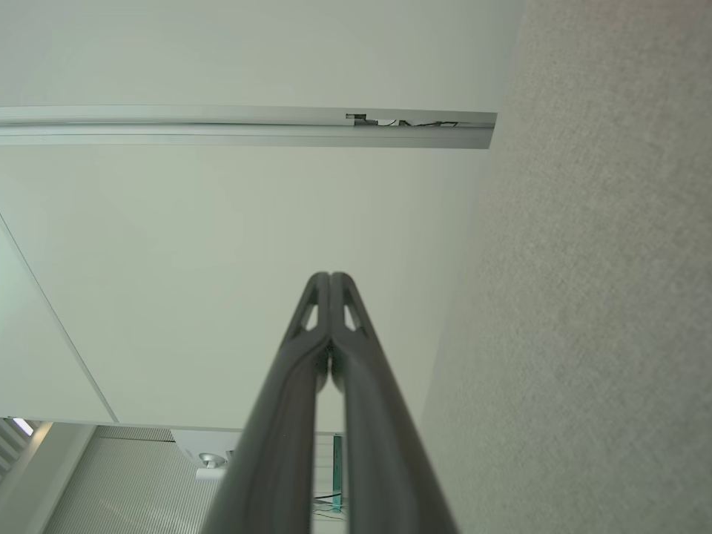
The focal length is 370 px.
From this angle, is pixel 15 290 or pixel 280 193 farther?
pixel 15 290

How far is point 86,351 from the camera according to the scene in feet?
3.289

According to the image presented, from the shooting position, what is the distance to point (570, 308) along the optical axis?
0.718ft

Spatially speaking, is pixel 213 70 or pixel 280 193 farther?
pixel 280 193

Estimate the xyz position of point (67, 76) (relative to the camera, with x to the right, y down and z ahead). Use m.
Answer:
(-0.505, -0.335, 0.584)

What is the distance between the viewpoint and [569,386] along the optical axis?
218 millimetres

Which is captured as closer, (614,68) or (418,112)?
(614,68)

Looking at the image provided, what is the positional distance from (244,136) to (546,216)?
564 mm

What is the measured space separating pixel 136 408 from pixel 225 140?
100.9 cm

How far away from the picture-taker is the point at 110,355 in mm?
1015

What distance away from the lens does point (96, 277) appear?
849 mm

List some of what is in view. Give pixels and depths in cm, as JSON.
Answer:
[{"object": "grey tabletop", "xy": [641, 297], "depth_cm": 16.9}]

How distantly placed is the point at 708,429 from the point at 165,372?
1194 millimetres

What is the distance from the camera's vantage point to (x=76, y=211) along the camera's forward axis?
0.739m

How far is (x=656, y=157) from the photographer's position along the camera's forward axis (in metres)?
0.161

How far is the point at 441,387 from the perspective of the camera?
51.6cm

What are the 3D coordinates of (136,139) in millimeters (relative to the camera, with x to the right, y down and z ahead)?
(-414, -242, 650)

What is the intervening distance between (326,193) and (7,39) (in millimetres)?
605
